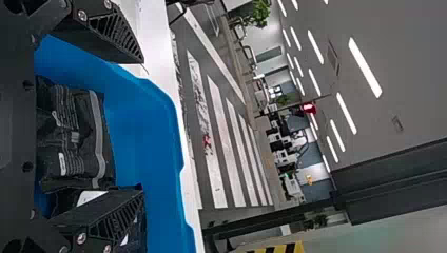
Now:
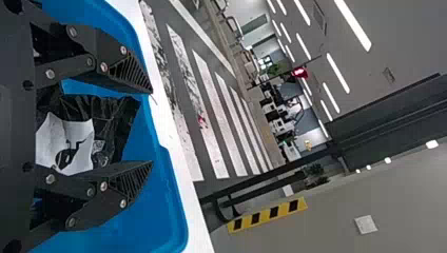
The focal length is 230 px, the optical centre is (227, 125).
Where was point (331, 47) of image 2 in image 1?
[342, 88]
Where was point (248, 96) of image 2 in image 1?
[255, 124]
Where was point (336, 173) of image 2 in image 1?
[336, 212]
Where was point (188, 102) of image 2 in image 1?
[197, 127]
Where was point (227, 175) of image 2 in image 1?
[225, 205]
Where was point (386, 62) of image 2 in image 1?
[395, 111]
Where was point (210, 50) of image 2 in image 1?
[223, 75]
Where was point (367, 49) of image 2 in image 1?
[377, 95]
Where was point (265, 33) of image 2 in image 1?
[278, 63]
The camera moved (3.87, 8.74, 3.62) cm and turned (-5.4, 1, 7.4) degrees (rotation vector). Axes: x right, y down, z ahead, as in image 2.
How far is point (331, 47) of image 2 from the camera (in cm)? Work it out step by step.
Match in image 1: (342, 88)
Lens distortion: small
With the camera's turn undone = (342, 88) rotated by (5.4, -1, -7.4) degrees = (332, 51)
Parallax in y = 51 - 47 = 4 px, too small to triangulate
Estimated depth ~ 578.4 cm
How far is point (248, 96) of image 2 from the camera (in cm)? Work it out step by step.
Match in image 1: (255, 124)
Lens distortion: small
With the camera's turn undone = (255, 124) rotated by (5.4, -1, -7.4) degrees = (249, 99)
Parallax in y = 99 - 96 = 3 px, too small to triangulate
Estimated depth ~ 709.1 cm
